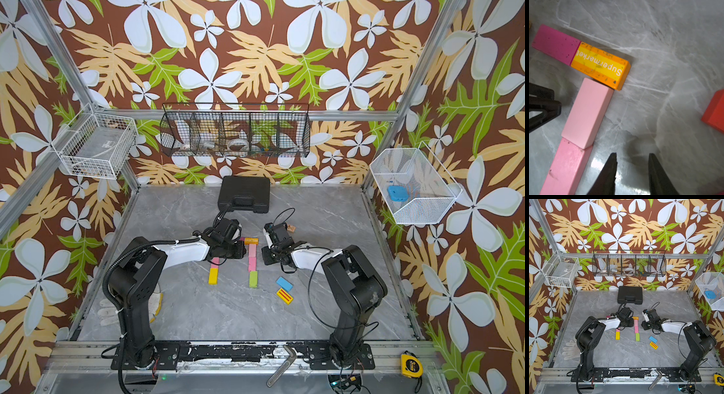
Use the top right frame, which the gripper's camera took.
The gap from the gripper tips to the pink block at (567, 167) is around 6 centimetres.
